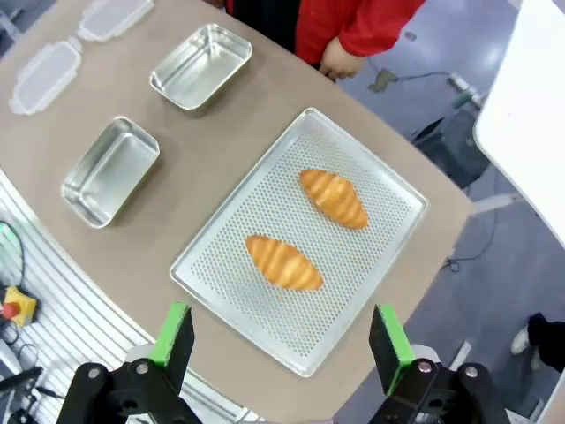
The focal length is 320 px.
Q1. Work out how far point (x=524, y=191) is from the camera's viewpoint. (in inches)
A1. Approximately 25.1 in.

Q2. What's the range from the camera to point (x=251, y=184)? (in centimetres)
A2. The camera is 56.4 cm from point (x=251, y=184).

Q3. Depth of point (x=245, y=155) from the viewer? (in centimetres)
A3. I'd estimate 57.3 cm.

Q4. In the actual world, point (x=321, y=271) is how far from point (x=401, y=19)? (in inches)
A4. 20.1 in or so.

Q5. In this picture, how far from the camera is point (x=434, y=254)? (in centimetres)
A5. Looks like 58.5 cm.

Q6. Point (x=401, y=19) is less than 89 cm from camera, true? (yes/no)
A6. Yes

